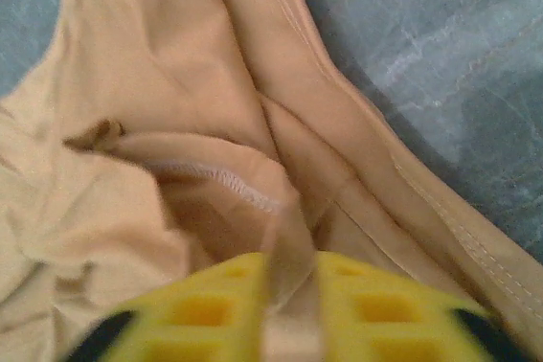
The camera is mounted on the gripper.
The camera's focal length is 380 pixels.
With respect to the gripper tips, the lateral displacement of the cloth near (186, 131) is 1.7 inches left.
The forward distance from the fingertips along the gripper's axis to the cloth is 2.5 inches.
